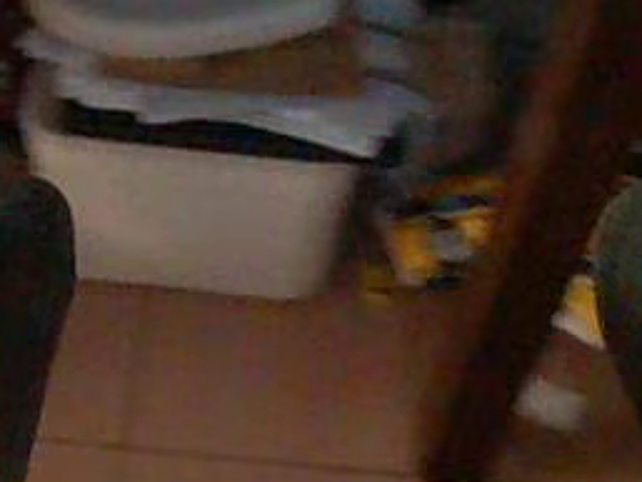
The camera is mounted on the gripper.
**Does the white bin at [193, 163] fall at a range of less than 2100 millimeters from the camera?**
yes

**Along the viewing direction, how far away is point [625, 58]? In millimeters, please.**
It's about 587 millimeters away.

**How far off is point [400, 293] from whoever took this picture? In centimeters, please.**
103.8 centimeters, roughly.

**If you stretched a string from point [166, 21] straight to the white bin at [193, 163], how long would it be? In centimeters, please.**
Approximately 12.5 centimeters.

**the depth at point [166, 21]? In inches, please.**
It's roughly 34.0 inches from the lens.

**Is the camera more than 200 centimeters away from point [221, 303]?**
no

